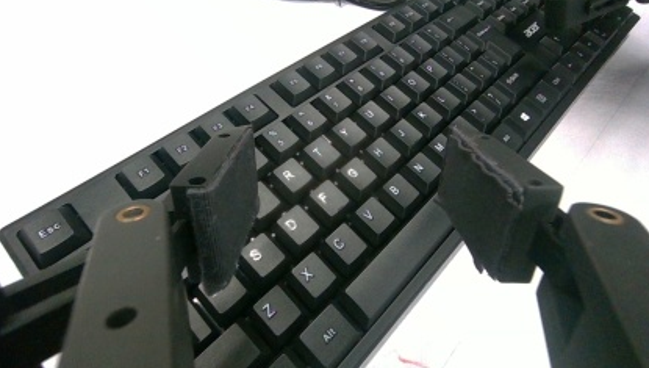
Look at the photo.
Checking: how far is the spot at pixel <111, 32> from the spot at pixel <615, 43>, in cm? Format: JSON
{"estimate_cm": 35.8}
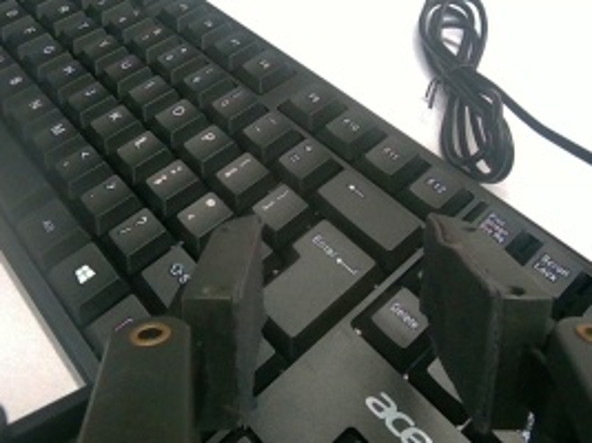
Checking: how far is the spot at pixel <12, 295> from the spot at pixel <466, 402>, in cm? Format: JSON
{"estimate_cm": 14.6}
